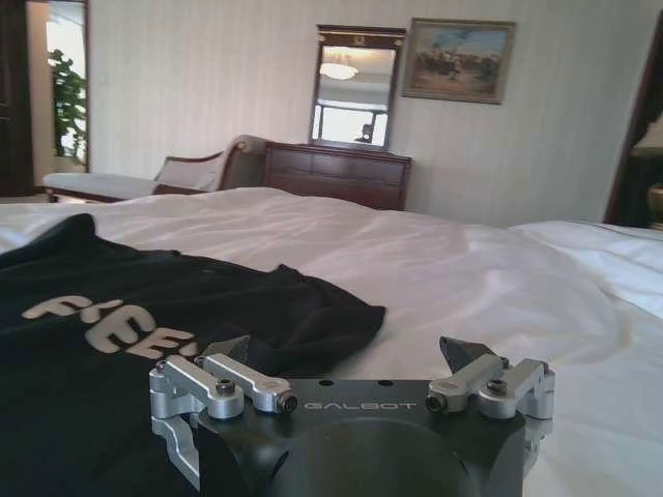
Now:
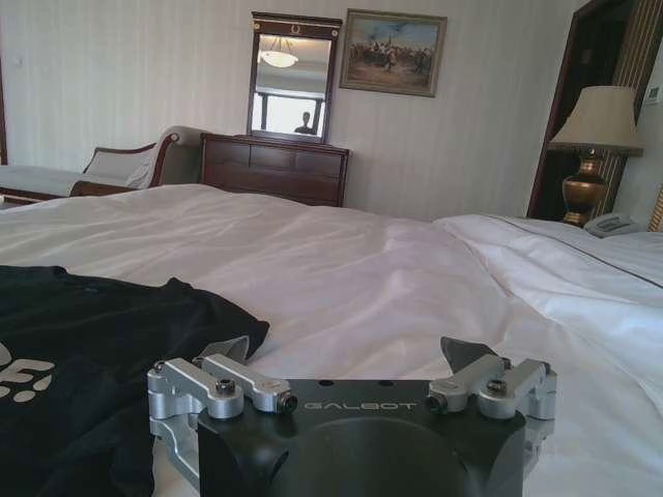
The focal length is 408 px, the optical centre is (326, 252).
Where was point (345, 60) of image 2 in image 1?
[408, 69]
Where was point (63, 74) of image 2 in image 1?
[141, 89]
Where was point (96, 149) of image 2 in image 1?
[167, 158]
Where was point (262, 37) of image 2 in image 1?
[326, 50]
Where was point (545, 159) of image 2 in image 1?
[625, 166]
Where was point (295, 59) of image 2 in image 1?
[356, 71]
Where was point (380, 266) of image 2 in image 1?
[474, 265]
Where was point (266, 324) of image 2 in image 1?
[383, 310]
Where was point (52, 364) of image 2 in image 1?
[191, 334]
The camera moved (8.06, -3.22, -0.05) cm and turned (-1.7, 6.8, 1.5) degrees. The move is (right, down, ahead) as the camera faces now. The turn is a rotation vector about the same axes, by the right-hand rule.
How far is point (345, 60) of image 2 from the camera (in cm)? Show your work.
In image 1: (408, 69)
Lens distortion: small
Without the rotation = (408, 69) rotated by (1.7, -6.8, -1.5) degrees = (354, 56)
Parallax in x = 354 − 345 = 9 px, too small to triangulate
Estimated depth ≈ 337.6 cm
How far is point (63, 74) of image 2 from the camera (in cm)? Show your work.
In image 1: (141, 89)
Lens distortion: small
Without the rotation = (141, 89) rotated by (1.7, -6.8, -1.5) degrees = (71, 69)
Parallax in x = 71 − 63 = 8 px, too small to triangulate
Estimated depth ≈ 364.6 cm
